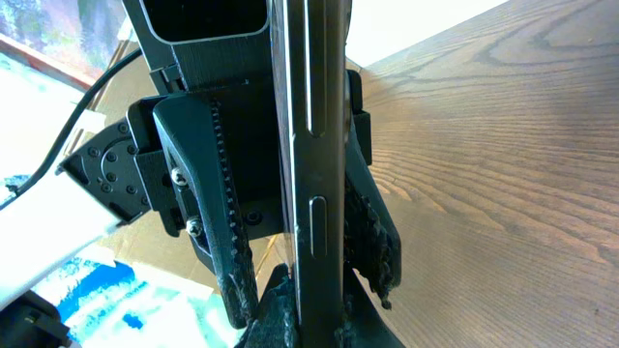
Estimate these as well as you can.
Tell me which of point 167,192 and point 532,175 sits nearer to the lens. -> Point 167,192.
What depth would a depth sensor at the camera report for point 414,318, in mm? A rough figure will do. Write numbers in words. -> Three hundred seventy-one millimetres.
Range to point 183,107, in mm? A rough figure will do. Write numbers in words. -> One hundred eight millimetres.
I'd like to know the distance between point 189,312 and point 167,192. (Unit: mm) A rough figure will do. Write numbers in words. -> Nine hundred twenty-two millimetres.
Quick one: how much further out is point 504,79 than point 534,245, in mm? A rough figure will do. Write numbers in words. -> One hundred thirty-one millimetres.
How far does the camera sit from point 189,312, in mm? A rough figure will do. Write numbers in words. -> Nine hundred sixteen millimetres.
